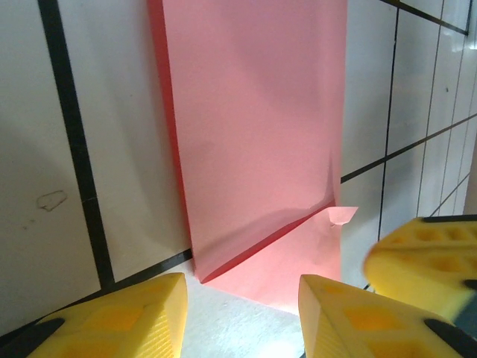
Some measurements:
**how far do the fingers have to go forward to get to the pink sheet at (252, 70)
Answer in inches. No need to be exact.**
2 in.

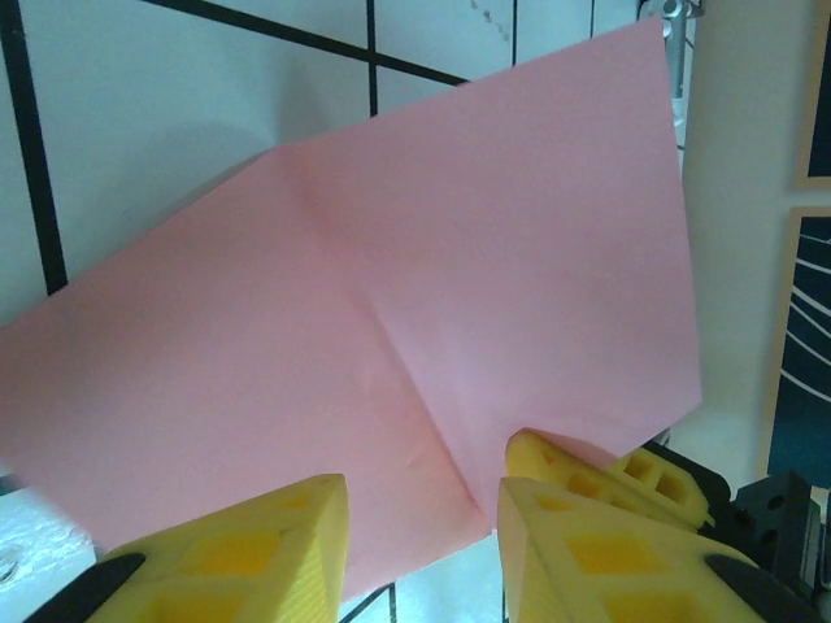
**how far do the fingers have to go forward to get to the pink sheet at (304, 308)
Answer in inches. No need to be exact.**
3 in.

